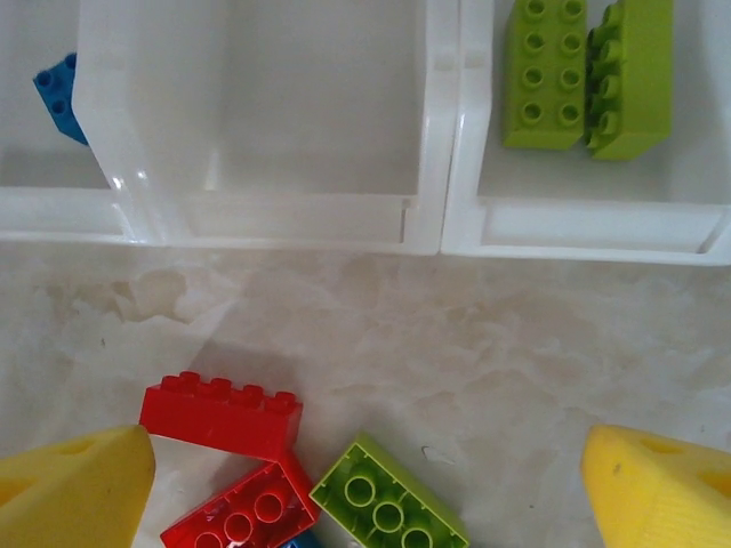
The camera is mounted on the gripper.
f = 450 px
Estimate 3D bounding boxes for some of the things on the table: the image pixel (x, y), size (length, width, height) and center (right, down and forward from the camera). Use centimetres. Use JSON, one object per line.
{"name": "red toy brick", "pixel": [217, 414], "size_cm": [6.5, 2.6, 3.2], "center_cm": [-6.2, 6.2, 20.4]}

